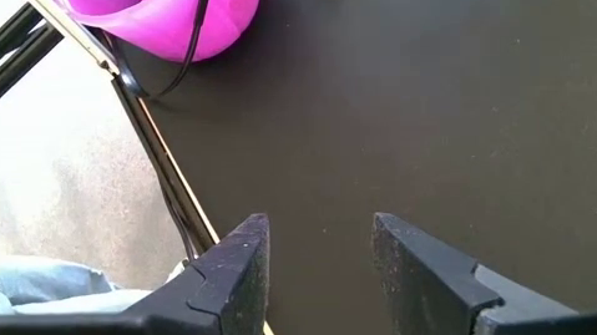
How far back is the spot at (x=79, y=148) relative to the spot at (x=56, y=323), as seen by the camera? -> ~59.7 in
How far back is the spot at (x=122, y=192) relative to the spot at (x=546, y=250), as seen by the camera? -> ~44.5 in
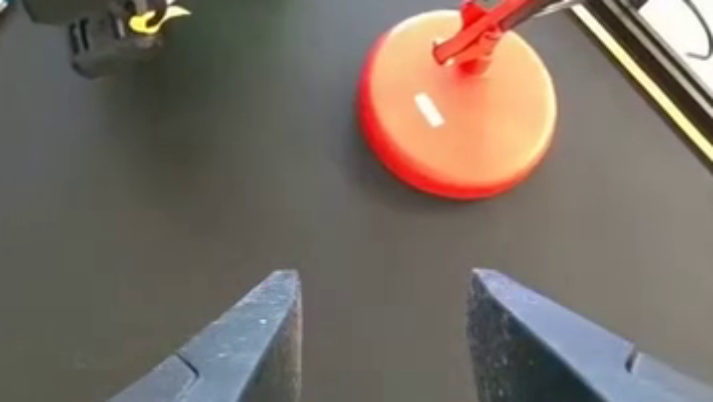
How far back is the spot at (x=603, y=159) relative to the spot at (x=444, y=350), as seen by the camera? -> ~2.7 in
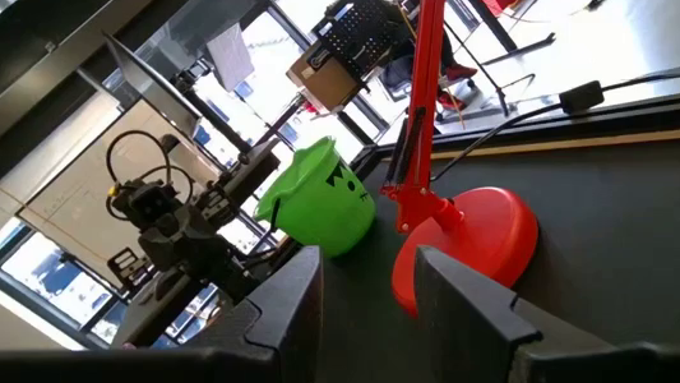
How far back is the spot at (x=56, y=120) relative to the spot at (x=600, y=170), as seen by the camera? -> ~139.4 in
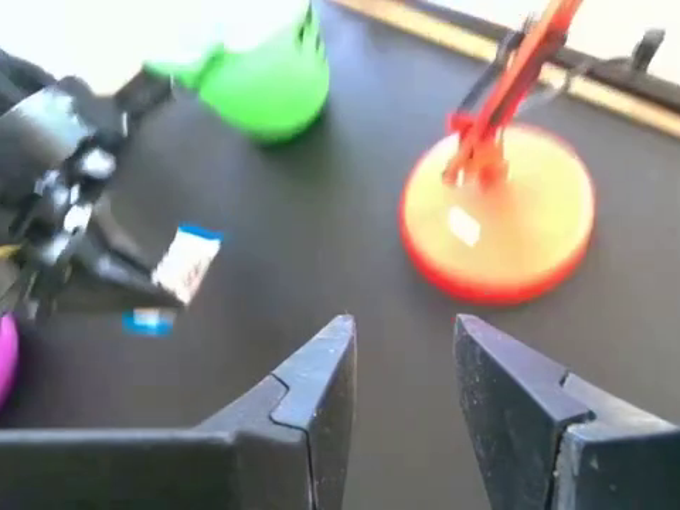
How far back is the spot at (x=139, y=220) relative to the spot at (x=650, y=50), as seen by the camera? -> ~5.2 in
